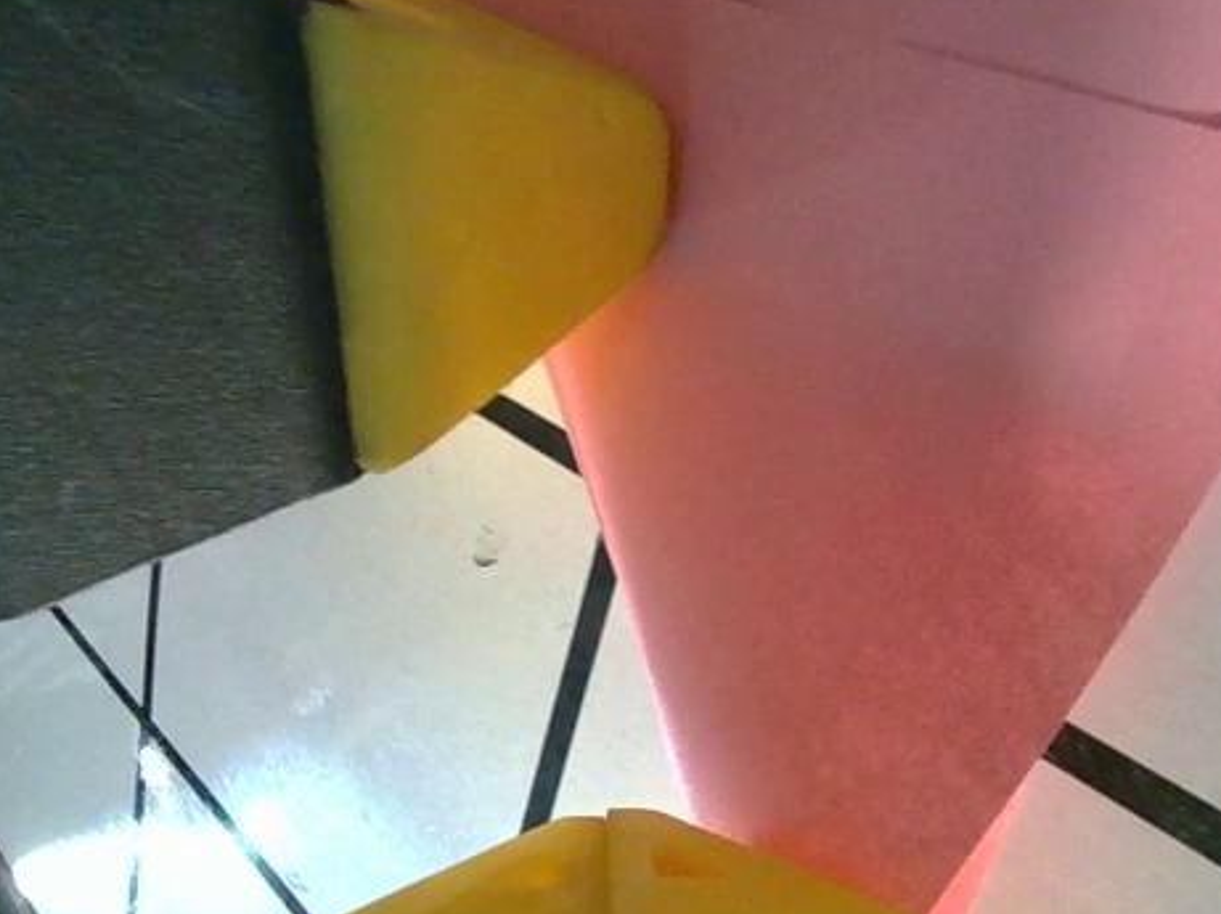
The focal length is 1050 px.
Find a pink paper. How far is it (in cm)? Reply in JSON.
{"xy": [928, 382], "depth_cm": 8.6}
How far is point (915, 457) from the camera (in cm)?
8.8
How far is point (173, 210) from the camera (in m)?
0.071
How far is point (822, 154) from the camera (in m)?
0.090
